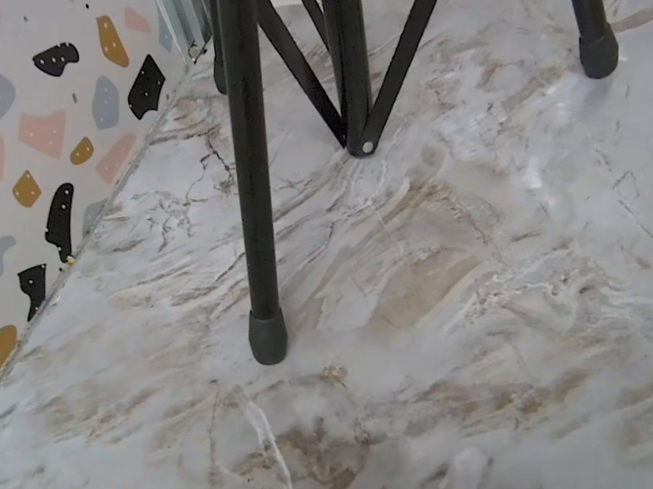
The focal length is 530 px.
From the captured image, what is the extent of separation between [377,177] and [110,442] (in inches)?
7.94

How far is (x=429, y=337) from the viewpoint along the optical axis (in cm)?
24.8

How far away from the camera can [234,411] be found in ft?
0.789

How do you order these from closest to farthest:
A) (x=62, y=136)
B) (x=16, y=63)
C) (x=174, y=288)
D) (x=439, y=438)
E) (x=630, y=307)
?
(x=439, y=438)
(x=630, y=307)
(x=174, y=288)
(x=16, y=63)
(x=62, y=136)

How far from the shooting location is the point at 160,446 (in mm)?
235

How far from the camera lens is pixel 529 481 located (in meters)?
0.199

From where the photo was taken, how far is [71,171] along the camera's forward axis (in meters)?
0.403

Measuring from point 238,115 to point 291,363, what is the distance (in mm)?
110

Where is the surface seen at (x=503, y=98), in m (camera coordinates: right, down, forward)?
(0.104, -0.078, 0.348)

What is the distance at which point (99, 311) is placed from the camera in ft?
0.984

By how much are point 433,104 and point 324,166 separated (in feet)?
0.261

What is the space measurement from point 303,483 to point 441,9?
0.338m

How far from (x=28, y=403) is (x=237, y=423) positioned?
123 mm

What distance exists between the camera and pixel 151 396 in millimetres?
254

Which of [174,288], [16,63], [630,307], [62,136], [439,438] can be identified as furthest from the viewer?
[62,136]

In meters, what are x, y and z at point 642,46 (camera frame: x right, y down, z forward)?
(0.182, -0.104, 0.352)

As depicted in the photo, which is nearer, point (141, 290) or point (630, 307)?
point (630, 307)

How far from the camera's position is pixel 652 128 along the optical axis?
12.07 inches

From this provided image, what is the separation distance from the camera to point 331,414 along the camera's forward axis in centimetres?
23.1

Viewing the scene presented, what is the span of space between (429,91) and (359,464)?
239 millimetres

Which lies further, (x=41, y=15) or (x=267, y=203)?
(x=41, y=15)

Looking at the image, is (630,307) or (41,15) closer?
(630,307)

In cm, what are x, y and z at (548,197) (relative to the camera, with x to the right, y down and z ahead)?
(11.1, -1.9, 28.9)
